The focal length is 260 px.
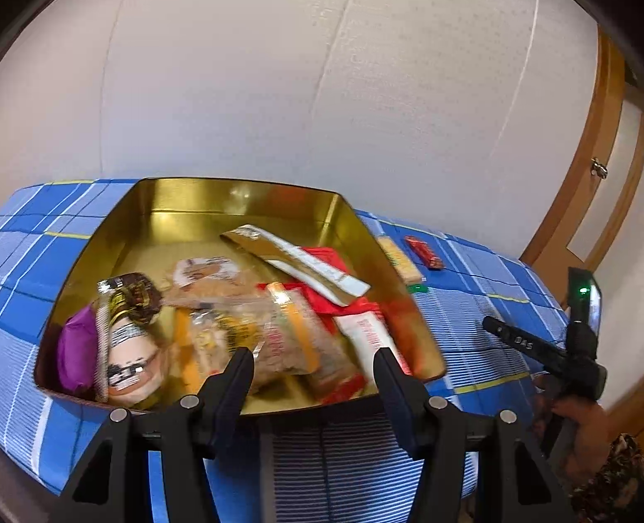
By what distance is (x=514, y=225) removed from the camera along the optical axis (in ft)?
1.920

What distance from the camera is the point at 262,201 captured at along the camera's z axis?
32.9cm

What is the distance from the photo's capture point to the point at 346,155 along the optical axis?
16.94 inches

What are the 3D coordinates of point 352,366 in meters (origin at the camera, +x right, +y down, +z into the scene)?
(0.022, 0.075, 0.172)

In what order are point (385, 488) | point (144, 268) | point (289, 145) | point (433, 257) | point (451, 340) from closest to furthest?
point (385, 488) → point (144, 268) → point (451, 340) → point (433, 257) → point (289, 145)

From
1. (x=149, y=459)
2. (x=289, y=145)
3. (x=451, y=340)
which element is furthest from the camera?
(x=289, y=145)

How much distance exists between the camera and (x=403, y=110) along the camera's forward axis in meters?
0.384

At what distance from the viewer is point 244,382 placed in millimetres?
91

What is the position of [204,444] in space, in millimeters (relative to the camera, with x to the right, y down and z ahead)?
(-34, 52, 54)

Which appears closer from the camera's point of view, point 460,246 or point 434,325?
point 434,325

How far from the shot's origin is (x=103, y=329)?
0.118 m

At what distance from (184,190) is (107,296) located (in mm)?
189

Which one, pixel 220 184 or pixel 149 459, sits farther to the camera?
pixel 220 184

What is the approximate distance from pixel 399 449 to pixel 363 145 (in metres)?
0.444

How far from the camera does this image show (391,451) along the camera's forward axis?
0.470ft

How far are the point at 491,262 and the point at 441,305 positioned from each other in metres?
0.289

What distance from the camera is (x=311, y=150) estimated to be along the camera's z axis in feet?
1.368

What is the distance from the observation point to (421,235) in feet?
1.495

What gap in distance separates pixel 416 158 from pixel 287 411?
0.479 meters

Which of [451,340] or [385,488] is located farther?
[451,340]

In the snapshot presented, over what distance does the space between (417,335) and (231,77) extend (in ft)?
1.433

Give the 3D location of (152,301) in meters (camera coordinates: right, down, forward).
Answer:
(-0.120, 0.026, 0.151)

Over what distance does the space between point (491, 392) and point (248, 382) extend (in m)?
0.263
